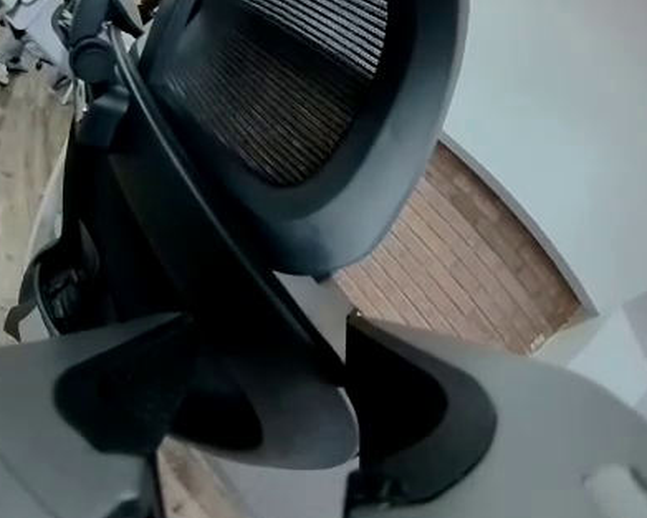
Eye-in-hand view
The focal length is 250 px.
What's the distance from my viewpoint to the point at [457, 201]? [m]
That's 0.842 m.
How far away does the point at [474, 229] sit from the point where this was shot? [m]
The point at [474, 229] sits about 0.833 m away.
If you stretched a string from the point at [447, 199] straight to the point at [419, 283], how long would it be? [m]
I get 0.306 m.
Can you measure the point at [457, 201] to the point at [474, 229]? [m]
Somewhere around 0.111 m.
